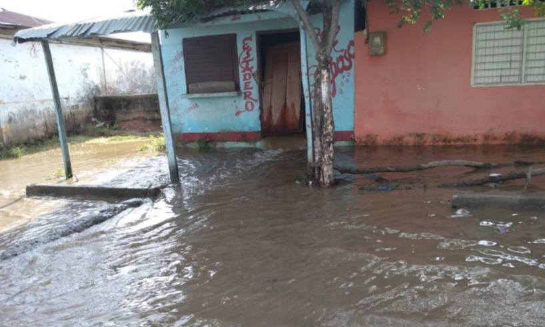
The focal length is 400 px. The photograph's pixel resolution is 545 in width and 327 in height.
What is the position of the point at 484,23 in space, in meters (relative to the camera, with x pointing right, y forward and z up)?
(3.80, 7.15, 2.50)

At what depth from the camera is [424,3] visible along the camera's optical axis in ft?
23.1

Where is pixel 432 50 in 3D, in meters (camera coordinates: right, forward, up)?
(2.98, 7.47, 2.11)

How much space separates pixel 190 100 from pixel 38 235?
5.23 m

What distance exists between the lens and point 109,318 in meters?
2.88

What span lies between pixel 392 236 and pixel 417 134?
4.55 m

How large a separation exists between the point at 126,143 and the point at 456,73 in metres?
8.72

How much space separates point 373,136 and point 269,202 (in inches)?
149

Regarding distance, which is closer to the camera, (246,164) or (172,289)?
(172,289)

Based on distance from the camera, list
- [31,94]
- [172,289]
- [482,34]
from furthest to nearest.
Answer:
[31,94] > [482,34] > [172,289]

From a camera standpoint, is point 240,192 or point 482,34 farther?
point 482,34

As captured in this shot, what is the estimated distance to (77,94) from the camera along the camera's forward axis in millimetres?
14008

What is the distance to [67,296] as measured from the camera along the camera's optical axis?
3252mm

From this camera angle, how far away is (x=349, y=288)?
297 centimetres

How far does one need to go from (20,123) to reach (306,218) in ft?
35.6

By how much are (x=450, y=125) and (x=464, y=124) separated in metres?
0.24

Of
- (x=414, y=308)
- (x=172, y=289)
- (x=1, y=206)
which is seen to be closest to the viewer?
(x=414, y=308)

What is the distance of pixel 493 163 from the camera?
5.88 meters

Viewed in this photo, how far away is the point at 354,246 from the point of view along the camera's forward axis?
3.64 metres

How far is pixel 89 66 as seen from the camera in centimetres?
1470

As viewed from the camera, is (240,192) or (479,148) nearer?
(240,192)

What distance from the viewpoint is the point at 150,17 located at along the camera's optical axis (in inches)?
237

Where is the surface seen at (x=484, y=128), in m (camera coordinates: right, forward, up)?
(3.95, 7.45, 0.66)
